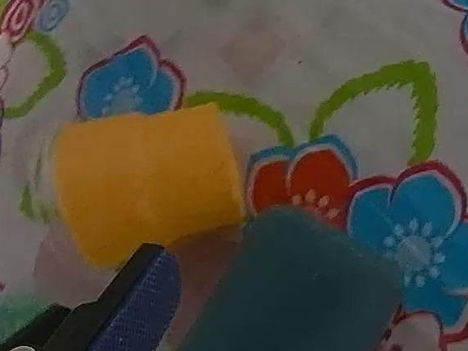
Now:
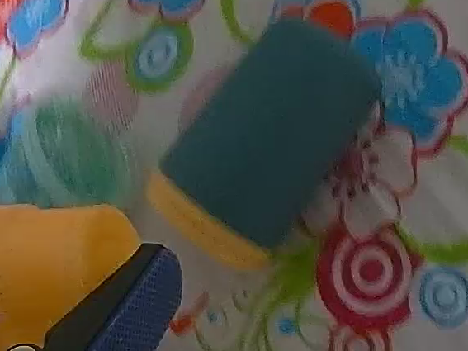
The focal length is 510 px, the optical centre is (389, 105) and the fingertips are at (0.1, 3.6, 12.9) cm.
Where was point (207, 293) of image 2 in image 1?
out of view
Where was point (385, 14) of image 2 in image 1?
[388, 171]
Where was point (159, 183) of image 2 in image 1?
out of view
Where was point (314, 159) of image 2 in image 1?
out of view
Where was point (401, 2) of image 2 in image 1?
[405, 154]
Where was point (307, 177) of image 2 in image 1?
out of view
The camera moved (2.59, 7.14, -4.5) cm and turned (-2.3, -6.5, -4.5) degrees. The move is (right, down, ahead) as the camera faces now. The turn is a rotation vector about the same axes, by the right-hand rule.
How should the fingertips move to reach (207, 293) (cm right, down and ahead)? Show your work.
Match in image 1: out of view, so can't triangulate
Depth by eye ≈ 23.8 cm
Right of the camera ≈ -9.4 cm
Down from the camera ≈ 9.7 cm
From the fingertips = (right, down, depth) − fingertips = (-9.4, 9.7, 23.8) − (0.1, 3.6, 12.9) = (-9.5, 6.1, 10.9) cm
Would closing now pinch that exact spot? no
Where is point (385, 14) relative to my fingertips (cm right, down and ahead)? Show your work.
Match in image 1: (388, 171)
Lens distortion: small
With the camera's turn undone = (388, 171) rotated by (2.3, 6.5, 4.5) degrees = (442, 153)
Shift in y = 153 − 14 = 139 px
Pixels from centre = 153 − 105 = 48 px
Depth = (focal length × move down − pixels from centre × move ahead) / shift = (510 × 7.14 − 48 × (-4.5)) / 139 = (3641.4 − (-216)) / 139 = 3857.4 / 139 = 27.8 cm
Right of the camera = (x − centre x) × depth / focal length = (385 − 389) × 27.8 / 510 = -0.2 cm
Down from the camera = (y − centre y) × depth / focal length = (14 − 105) × 27.8 / 510 = -5.0 cm
From the fingertips = (right, down, depth) − fingertips = (-0.2, -5.0, 27.8) − (0.1, 3.6, 12.9) = (-0.3, -8.6, 14.9) cm
Would closing now pinch that exact spot? no
